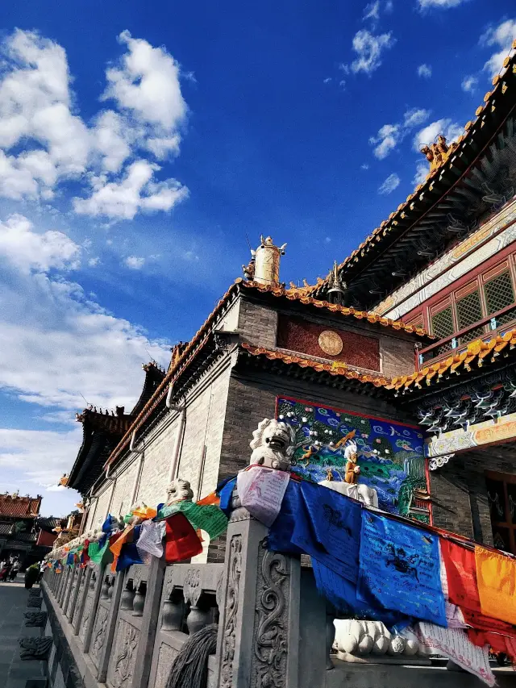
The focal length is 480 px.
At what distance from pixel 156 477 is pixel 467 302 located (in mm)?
8929

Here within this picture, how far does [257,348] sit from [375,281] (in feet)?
19.8

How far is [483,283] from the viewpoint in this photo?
32.9ft

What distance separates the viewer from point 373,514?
3.45 m

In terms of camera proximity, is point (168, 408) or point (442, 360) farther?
point (168, 408)

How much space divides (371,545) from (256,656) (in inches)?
41.4

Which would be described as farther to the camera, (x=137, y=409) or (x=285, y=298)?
(x=137, y=409)

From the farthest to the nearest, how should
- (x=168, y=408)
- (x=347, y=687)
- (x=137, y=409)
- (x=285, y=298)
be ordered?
(x=137, y=409)
(x=168, y=408)
(x=285, y=298)
(x=347, y=687)

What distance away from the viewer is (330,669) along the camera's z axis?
2.91 metres

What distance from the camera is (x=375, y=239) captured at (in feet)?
39.8

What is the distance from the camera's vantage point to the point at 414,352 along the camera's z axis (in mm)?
10891

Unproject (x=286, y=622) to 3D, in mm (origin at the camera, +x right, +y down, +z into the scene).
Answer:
(170, 1654, 2881)

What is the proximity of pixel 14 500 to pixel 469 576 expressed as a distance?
58.7 m

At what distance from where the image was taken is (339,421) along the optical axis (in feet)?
30.1

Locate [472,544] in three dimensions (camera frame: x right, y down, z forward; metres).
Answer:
(1.68, 1.58, 3.81)

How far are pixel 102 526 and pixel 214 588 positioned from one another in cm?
440

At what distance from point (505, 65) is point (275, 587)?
28.2 ft

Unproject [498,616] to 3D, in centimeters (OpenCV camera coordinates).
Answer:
(178, 202, 359)

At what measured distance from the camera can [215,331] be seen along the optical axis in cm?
899

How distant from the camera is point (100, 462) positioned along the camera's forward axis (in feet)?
88.9

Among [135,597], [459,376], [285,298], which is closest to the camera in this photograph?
[135,597]

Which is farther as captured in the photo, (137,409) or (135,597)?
(137,409)

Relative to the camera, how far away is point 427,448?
9594mm
